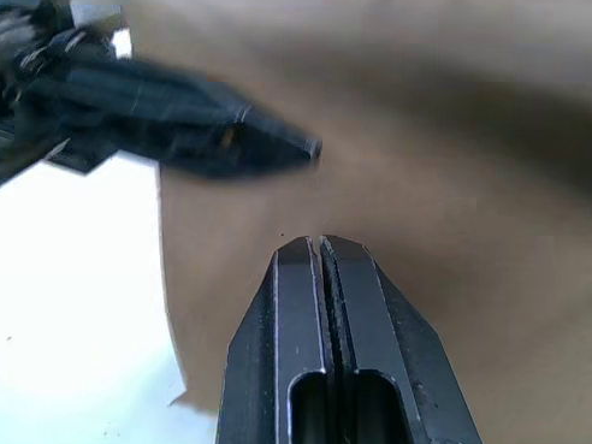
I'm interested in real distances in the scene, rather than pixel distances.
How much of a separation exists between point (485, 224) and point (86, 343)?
190 mm

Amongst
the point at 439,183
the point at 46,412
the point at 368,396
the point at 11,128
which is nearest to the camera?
the point at 368,396

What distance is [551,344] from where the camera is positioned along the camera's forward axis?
8.9 centimetres

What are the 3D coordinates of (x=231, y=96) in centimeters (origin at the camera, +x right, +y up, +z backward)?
(-1.6, 3.0, -11.4)

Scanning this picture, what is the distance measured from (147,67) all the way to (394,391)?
0.321 feet

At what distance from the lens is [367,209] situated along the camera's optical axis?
105 millimetres

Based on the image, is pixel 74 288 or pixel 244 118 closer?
pixel 244 118

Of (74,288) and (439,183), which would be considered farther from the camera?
(74,288)

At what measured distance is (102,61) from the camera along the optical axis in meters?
0.129

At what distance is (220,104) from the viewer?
0.113 meters

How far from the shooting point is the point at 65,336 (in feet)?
0.718

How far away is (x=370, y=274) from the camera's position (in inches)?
3.04

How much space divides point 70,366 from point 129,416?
0.040m

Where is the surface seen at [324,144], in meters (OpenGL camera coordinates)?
(0.007, 0.018, -0.111)

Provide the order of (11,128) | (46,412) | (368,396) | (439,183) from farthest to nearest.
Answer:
(46,412), (11,128), (439,183), (368,396)

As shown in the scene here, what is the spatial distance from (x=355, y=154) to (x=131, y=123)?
0.058 meters

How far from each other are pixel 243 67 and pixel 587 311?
3.73 inches

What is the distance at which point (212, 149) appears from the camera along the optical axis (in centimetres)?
11.8

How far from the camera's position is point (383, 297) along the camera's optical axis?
73 millimetres

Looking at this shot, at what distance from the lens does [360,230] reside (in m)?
0.105

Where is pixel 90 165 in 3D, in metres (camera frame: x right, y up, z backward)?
(-0.063, 0.017, -0.143)

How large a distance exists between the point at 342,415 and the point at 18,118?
0.124m

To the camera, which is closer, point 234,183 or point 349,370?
point 349,370
